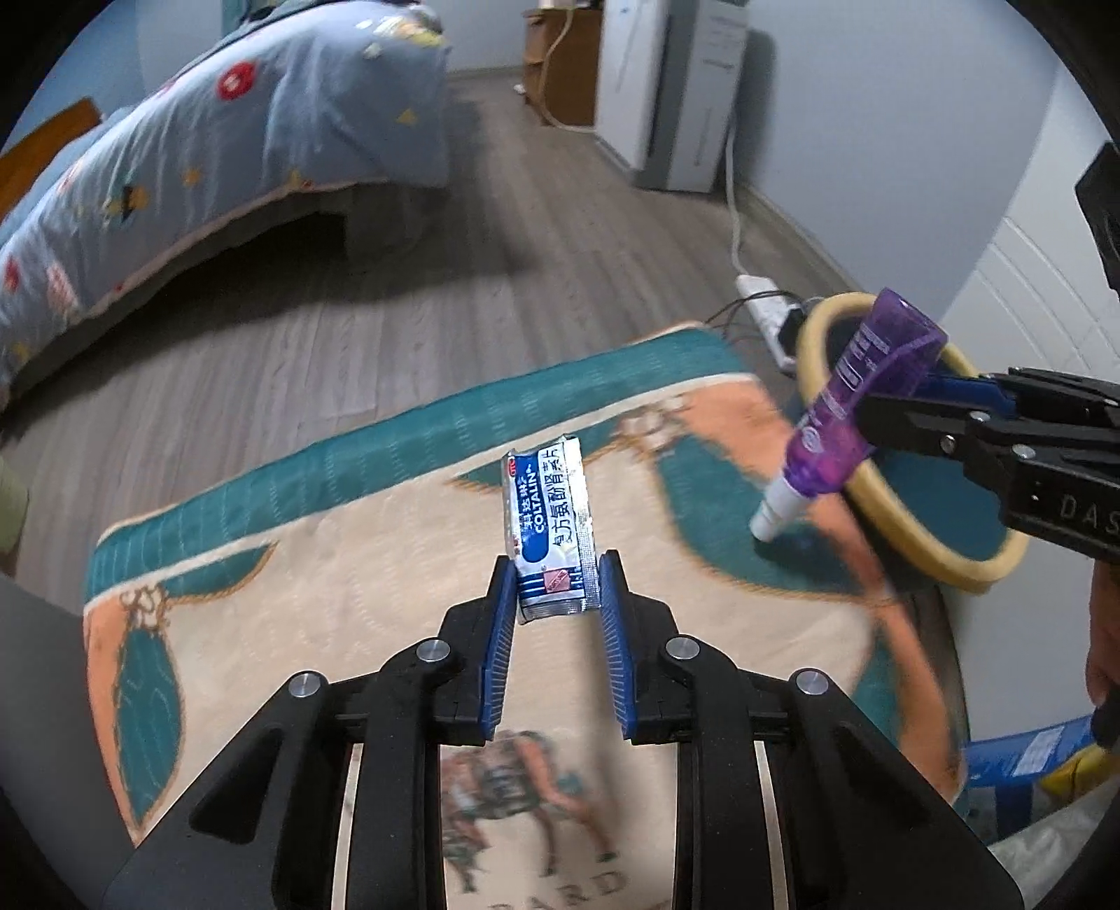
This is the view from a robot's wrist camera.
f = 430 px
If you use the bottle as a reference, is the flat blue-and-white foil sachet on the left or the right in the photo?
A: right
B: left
B: left
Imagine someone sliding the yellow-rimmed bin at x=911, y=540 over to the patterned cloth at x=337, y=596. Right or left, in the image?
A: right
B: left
B: left
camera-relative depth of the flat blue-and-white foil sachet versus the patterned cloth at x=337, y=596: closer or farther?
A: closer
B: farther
A: closer
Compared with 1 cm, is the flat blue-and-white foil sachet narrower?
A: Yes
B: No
B: No
